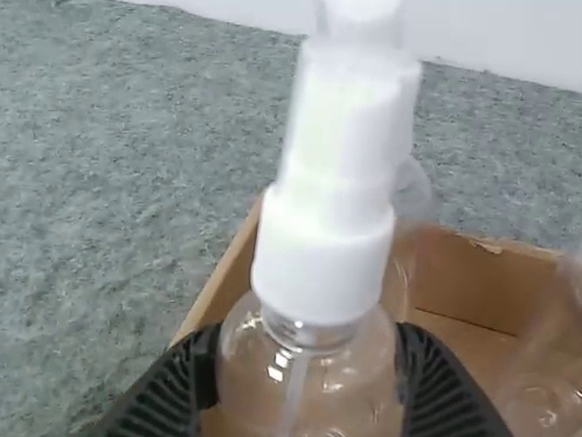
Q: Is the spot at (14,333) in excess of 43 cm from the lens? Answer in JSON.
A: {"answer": false}
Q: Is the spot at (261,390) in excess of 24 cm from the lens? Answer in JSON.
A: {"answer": false}
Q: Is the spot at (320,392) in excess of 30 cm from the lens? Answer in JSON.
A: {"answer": false}
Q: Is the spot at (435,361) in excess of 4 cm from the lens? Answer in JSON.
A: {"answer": true}
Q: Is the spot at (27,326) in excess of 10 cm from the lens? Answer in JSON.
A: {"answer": true}
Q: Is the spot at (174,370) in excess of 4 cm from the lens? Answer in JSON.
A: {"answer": true}
